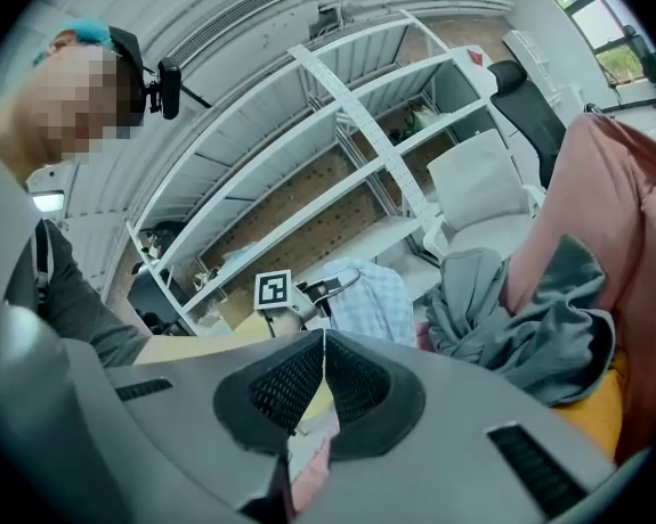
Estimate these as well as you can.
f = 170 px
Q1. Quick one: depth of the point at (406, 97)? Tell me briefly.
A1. Looking through the camera, the point at (406, 97) is about 113.6 cm away.

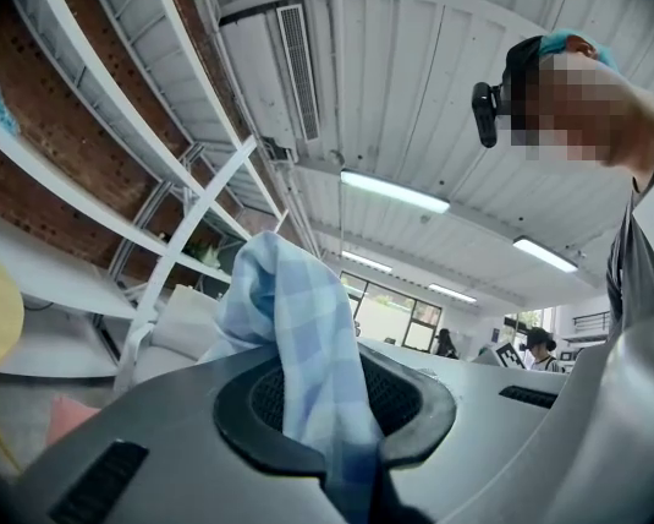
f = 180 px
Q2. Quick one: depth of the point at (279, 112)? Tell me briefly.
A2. Looking through the camera, the point at (279, 112) is about 145.6 cm away.

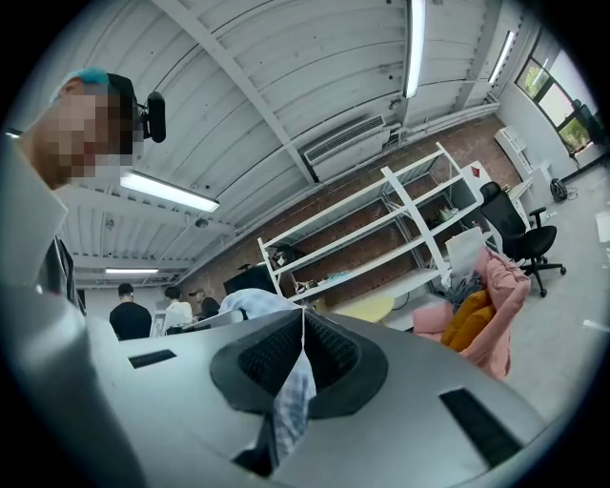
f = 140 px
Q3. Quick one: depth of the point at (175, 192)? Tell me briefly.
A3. Looking through the camera, the point at (175, 192) is about 120.4 cm away.

